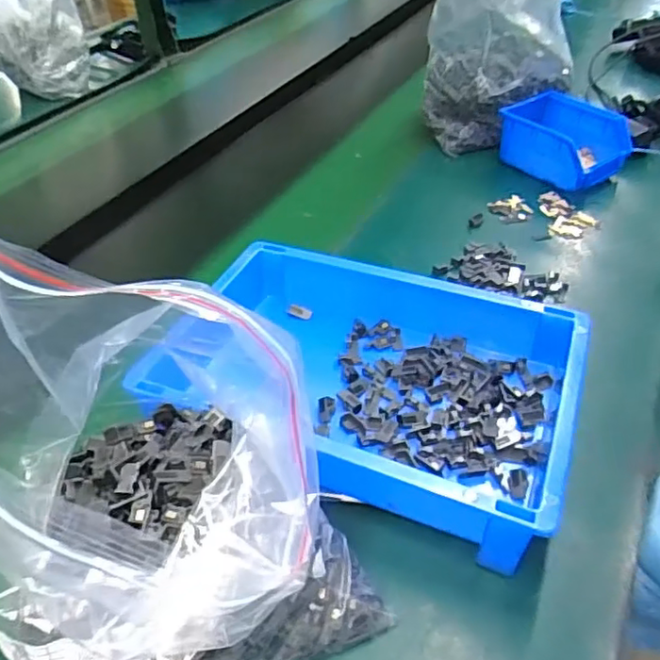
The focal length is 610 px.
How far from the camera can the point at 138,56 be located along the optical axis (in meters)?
1.267

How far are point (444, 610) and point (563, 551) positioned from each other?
0.093 meters

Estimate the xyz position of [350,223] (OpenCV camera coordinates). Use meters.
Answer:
(0.025, -0.129, 0.738)

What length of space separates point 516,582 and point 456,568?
0.130 feet

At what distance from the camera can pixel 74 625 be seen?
28.2 centimetres

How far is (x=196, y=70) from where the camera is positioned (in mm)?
1281

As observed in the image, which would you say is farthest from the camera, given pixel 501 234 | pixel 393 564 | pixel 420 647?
pixel 501 234

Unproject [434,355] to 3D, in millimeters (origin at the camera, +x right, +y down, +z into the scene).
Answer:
(91, 23, 529)

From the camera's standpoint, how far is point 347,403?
489 mm

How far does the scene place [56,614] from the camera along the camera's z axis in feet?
0.917

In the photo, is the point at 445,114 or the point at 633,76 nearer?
the point at 445,114

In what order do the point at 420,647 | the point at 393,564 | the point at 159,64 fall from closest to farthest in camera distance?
the point at 420,647 < the point at 393,564 < the point at 159,64

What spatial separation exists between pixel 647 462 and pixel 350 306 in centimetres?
28.5

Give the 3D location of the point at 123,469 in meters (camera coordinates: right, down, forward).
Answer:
(-0.117, 0.079, 0.346)

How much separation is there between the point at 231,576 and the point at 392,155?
2.245ft

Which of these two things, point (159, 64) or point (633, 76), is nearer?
point (633, 76)

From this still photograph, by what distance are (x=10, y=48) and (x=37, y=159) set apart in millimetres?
225

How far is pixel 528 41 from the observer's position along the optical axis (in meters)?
0.851

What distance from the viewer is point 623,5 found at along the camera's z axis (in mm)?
1606

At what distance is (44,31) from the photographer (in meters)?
1.123

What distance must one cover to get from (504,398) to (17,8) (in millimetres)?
1095

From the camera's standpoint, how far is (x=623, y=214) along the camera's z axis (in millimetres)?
777

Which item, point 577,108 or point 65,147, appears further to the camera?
point 65,147
